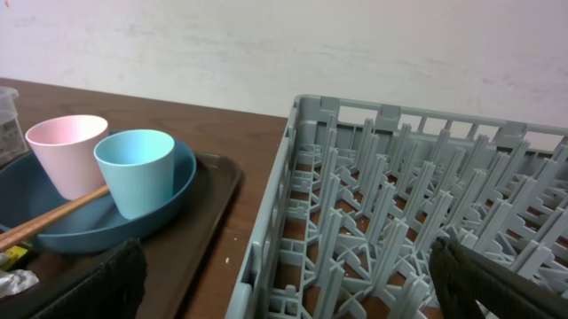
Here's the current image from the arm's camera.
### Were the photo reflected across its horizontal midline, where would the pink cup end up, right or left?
left

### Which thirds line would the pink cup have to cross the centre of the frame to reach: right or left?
right

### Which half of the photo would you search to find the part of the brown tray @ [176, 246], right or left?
left

